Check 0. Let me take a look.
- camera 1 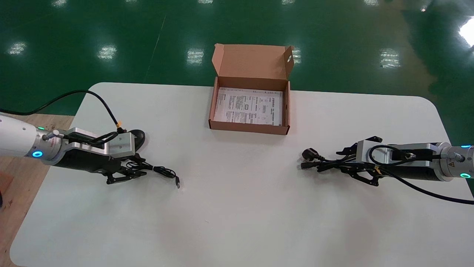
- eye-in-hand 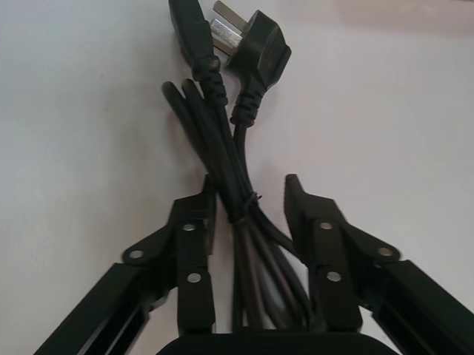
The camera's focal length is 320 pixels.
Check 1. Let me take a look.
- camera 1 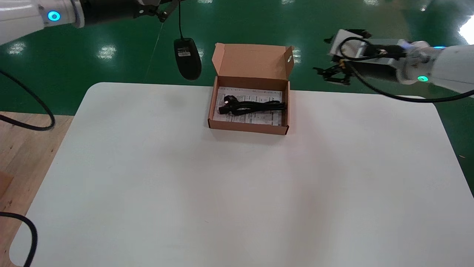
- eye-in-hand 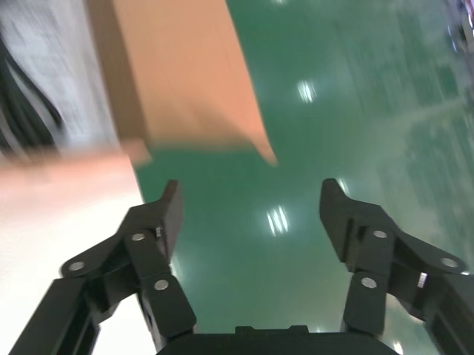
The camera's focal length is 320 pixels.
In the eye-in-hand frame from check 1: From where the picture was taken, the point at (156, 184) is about thirty-five centimetres away.
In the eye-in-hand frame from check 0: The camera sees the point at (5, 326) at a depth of fourteen centimetres.
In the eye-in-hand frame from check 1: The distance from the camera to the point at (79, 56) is thirty centimetres.
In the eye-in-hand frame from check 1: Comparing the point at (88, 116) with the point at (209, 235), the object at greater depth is the point at (209, 235).
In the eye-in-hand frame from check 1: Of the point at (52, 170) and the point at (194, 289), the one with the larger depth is the point at (194, 289).
